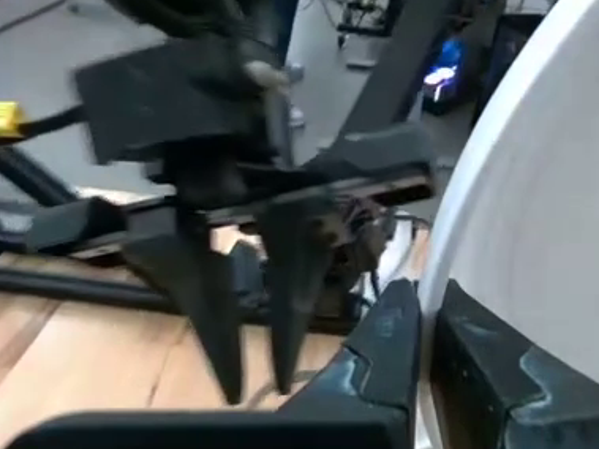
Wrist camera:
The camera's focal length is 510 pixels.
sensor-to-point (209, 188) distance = 0.215m
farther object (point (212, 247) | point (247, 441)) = Point (212, 247)
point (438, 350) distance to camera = 0.087m
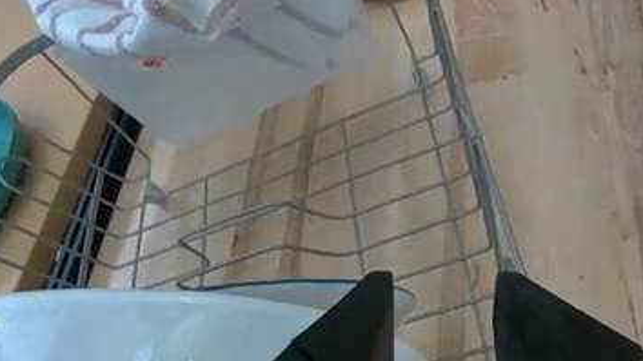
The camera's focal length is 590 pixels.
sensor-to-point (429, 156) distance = 0.396m
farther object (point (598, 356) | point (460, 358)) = Point (460, 358)
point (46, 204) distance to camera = 0.574m
